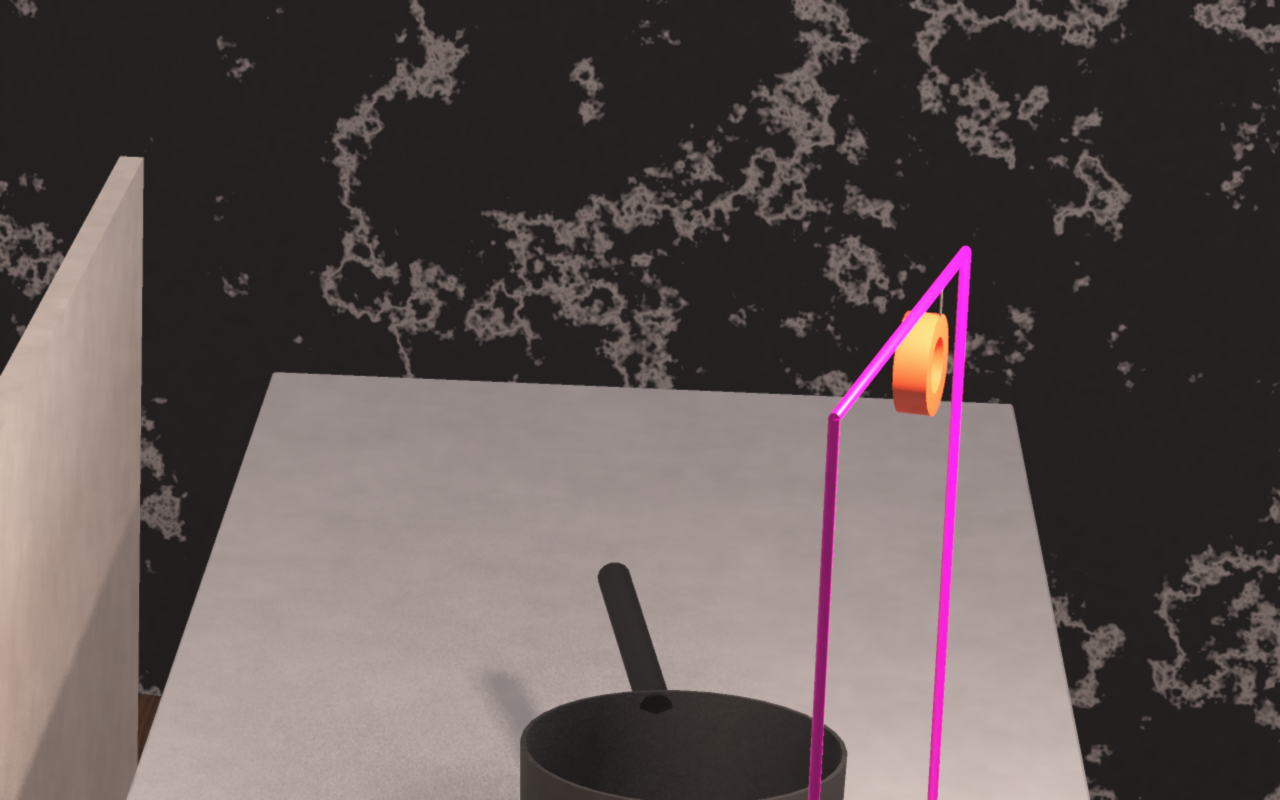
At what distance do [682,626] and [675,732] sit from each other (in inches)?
18.48

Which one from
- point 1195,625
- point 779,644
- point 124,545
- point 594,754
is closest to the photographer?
point 594,754

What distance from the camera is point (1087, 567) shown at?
217.14 inches

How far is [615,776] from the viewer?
2993mm

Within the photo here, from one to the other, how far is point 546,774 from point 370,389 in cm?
121.5

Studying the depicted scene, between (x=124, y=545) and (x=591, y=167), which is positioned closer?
(x=124, y=545)

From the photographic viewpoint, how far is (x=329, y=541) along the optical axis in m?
3.621

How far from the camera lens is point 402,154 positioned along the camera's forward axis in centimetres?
558.2

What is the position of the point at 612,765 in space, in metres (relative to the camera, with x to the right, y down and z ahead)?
(-0.017, 0.230, 2.990)

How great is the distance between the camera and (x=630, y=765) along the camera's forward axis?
2995 mm

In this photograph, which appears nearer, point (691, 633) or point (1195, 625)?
point (691, 633)

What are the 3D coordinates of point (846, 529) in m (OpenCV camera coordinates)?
(0.161, 0.101, 3.700)

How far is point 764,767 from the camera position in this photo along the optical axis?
2.984 meters

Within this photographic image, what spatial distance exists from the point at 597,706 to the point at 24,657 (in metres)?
0.606

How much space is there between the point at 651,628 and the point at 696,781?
1.508 ft

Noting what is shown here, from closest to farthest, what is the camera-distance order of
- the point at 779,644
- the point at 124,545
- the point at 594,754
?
the point at 594,754, the point at 779,644, the point at 124,545

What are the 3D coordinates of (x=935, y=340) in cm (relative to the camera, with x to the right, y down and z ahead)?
(16.4, -3.3, 262.7)

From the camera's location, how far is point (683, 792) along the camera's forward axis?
118.32 inches

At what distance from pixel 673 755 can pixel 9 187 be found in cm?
286.6

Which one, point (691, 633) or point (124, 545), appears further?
point (124, 545)

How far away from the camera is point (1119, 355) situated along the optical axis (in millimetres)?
5438

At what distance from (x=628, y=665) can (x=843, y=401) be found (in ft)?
2.228

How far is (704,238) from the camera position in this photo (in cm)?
552.1
